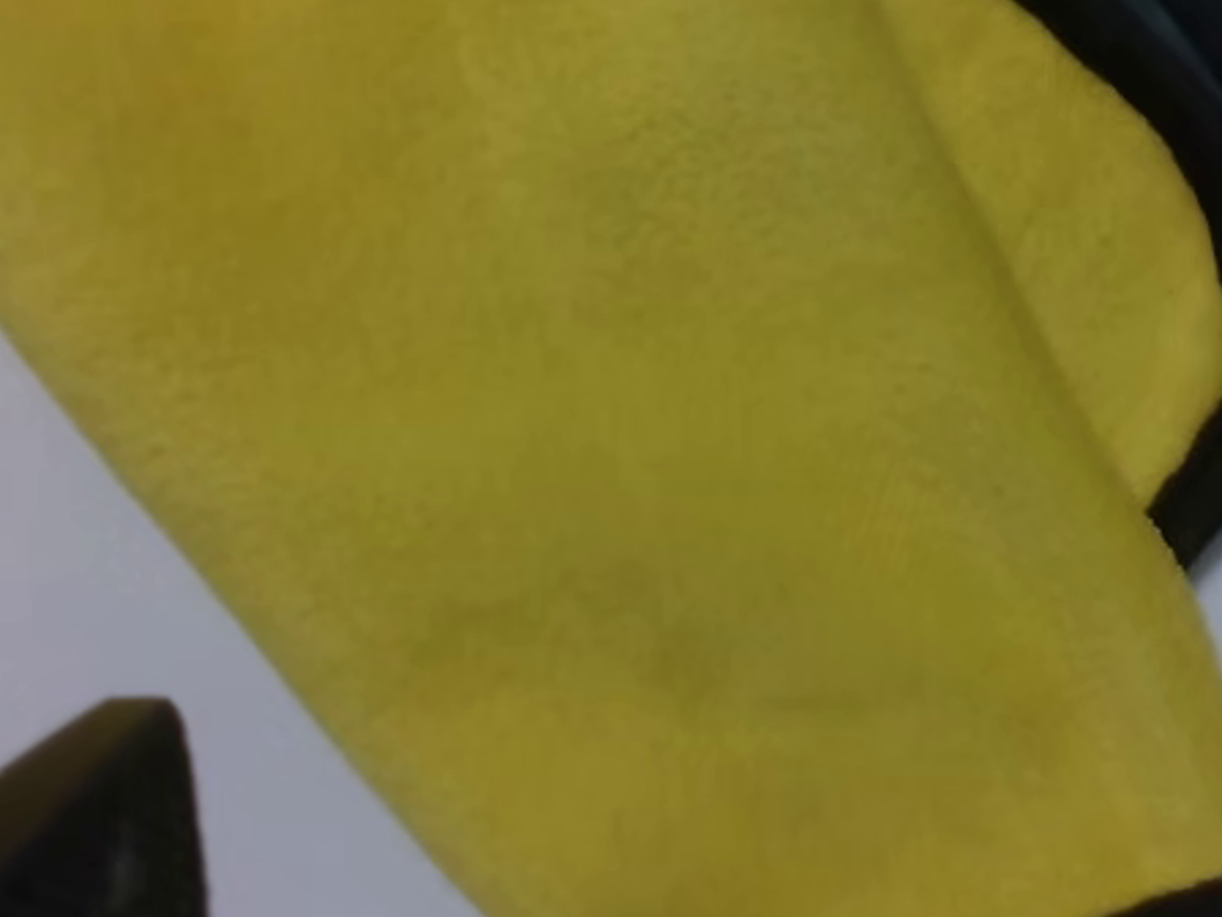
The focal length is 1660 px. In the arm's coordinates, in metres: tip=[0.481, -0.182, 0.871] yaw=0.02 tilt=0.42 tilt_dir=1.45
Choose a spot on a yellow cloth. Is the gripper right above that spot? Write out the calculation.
Yellow cloth: at (426, 135)
Spot straight below the gripper: (733, 628)
Gap right in the picture ≈ -0.039 m
Gap up in the picture ≈ 0.063 m
Picture right, in the arm's axes = (cos(yaw), sin(yaw)) = (cos(0.02), sin(0.02)) = (1.000, 0.020)
Picture up, in the arm's axes = (-sin(yaw), cos(yaw)) = (-0.020, 1.000)
Move = gap right × picture right + gap up × picture up = -0.039 × (1.000, 0.020) + 0.063 × (-0.020, 1.000) = (-0.040, 0.062) m
New position = tip + move = (0.481, -0.182) + (-0.040, 0.062) = (0.441, -0.120) m
Distance to move = √((-0.040)² + 0.062²) = 0.074 m
Lined up (within 0.02 m)? 0.074 ≥ 0.02, so no
